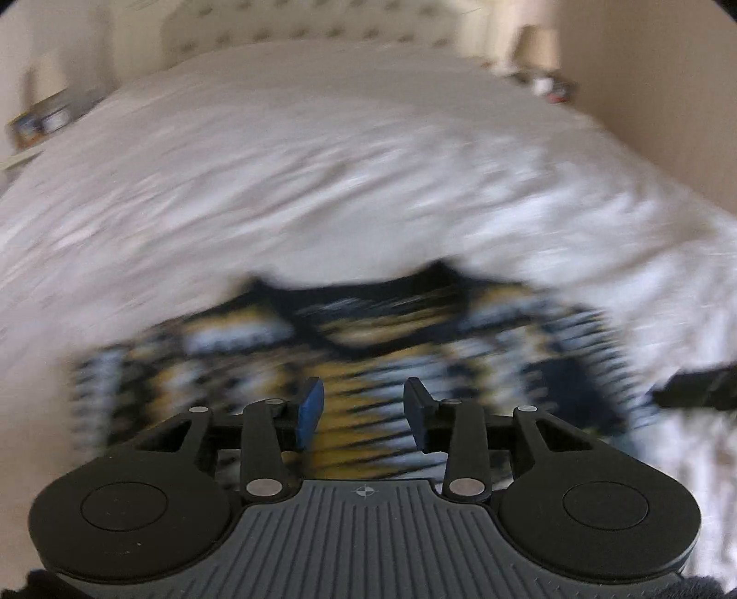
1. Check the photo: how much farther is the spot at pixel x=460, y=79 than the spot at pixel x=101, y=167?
19.1 in.
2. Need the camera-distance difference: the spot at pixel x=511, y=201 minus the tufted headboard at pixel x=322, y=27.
-25.3 in.
